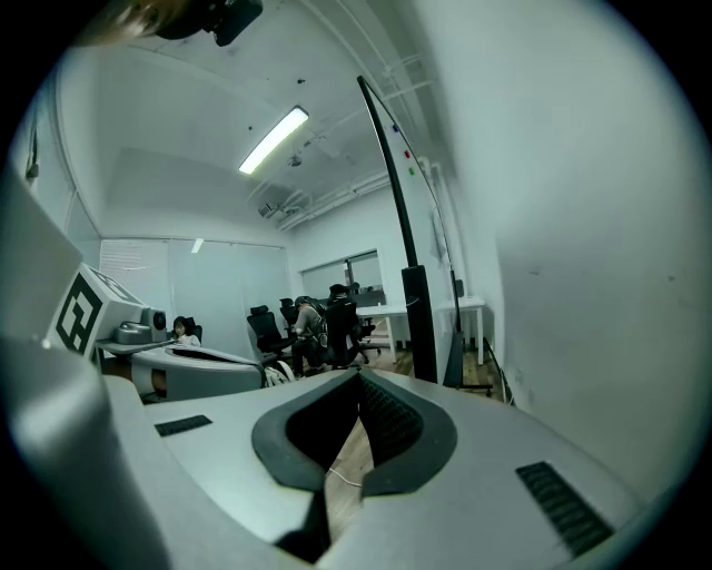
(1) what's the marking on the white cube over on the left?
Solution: A black-and-white square fiducial-style pattern
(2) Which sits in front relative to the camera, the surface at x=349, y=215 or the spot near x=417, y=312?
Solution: The spot near x=417, y=312
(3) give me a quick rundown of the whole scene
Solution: It's a fisheye view of a white-walled office or lab, with a pale gripper body and its dark jaws up close at the bottom. Further back there are black office chairs, white tables and a couple of people sitting down. A long ceiling light is on, and a black-framed panel stands to the right of centre.
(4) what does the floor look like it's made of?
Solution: It looks like wood or wood-effect planks.
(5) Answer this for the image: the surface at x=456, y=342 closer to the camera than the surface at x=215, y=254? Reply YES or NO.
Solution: YES
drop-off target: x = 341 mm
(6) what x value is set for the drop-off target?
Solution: The drop-off target's x is 341 mm.
